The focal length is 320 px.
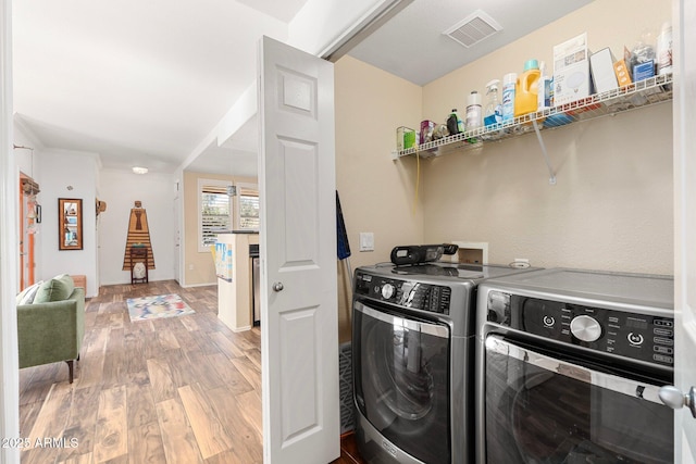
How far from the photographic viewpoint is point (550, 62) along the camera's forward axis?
168cm

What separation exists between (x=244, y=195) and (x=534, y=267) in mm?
6821

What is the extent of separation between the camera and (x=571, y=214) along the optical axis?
1.62 meters

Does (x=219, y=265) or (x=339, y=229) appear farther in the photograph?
(x=219, y=265)

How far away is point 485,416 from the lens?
1.09m

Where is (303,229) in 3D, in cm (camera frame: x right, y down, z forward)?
(-21, -1, 155)

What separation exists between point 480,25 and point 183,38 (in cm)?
202

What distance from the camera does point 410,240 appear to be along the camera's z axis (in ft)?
7.47

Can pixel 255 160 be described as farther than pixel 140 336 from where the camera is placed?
Yes

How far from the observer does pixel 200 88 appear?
3168mm

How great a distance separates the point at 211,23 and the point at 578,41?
213 cm

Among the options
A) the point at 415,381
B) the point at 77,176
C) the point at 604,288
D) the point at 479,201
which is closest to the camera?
the point at 604,288

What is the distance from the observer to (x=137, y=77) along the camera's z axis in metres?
2.89

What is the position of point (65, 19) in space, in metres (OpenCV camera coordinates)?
(-1.85, -1.40, 2.09)

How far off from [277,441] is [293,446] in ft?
0.31

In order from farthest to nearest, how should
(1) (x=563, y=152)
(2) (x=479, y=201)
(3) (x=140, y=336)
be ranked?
(3) (x=140, y=336)
(2) (x=479, y=201)
(1) (x=563, y=152)

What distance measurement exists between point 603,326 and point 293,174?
1.26 metres

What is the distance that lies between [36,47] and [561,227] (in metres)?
3.79

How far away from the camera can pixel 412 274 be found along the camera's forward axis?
1447 millimetres

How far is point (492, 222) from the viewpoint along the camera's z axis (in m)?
1.96

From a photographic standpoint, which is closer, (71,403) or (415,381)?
(415,381)

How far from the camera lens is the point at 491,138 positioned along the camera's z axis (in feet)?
5.85

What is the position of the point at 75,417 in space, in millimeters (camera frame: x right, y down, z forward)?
(-1762, 1203, 2064)
